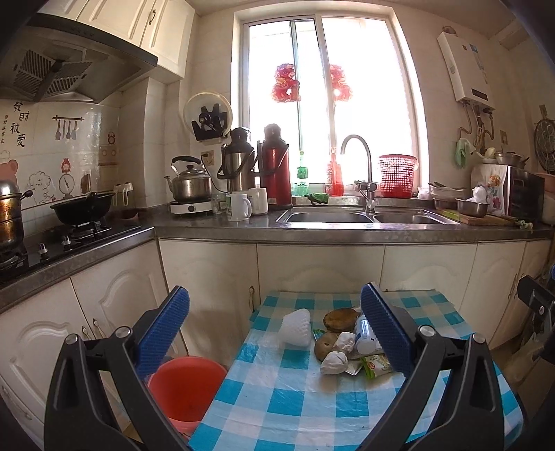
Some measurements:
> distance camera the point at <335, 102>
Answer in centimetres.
110.3 cm
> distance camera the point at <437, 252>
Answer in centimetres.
54.9 cm
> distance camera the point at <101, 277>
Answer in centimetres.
48.9 cm
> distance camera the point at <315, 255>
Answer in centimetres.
63.9 cm
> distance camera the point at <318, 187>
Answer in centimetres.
116.5 cm
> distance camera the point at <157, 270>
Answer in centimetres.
76.3 cm
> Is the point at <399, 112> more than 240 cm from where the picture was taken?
no
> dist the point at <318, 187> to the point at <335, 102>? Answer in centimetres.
55.8 cm
